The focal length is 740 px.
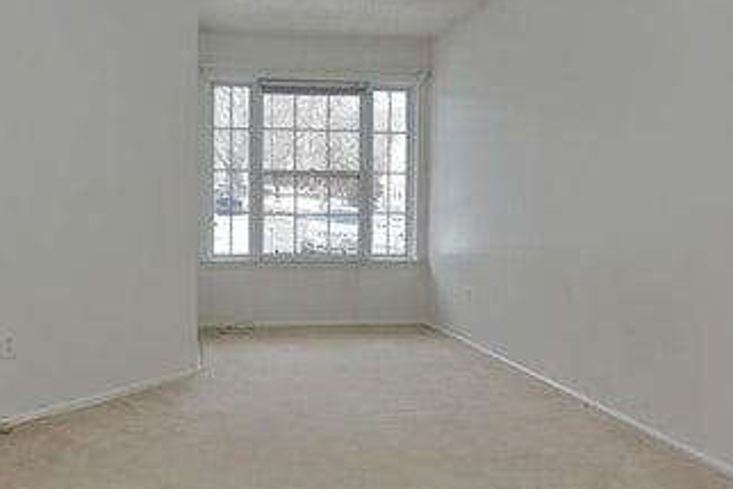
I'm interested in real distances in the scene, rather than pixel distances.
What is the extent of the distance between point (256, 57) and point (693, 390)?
169 inches

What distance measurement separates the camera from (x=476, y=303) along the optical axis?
5.67 metres

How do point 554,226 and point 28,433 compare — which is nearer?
point 28,433

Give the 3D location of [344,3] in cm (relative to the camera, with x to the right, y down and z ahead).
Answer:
(-17, -178, 540)

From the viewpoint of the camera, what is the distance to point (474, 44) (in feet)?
18.7

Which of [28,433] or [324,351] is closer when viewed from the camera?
[28,433]

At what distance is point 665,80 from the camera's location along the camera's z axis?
140 inches

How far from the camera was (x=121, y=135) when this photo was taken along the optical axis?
399 cm

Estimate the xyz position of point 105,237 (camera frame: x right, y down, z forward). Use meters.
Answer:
(-1.44, -0.04, 3.91)

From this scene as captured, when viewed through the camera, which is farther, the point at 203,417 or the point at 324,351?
the point at 324,351

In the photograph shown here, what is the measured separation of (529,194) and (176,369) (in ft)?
8.15

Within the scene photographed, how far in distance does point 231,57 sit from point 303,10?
3.12ft

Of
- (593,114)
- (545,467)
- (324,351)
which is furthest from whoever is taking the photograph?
(324,351)

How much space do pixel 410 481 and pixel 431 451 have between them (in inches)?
15.1

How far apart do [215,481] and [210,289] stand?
11.6 feet

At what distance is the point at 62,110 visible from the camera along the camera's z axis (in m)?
3.61

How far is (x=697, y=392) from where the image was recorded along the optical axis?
337 cm

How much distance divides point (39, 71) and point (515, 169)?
306cm

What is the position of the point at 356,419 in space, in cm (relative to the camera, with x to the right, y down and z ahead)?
(-7, 88, 375)

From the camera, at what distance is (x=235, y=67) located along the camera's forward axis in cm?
617

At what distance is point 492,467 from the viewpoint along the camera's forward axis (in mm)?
3148

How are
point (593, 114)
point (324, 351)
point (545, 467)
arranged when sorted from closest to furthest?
point (545, 467)
point (593, 114)
point (324, 351)

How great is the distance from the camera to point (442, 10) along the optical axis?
5.68 meters
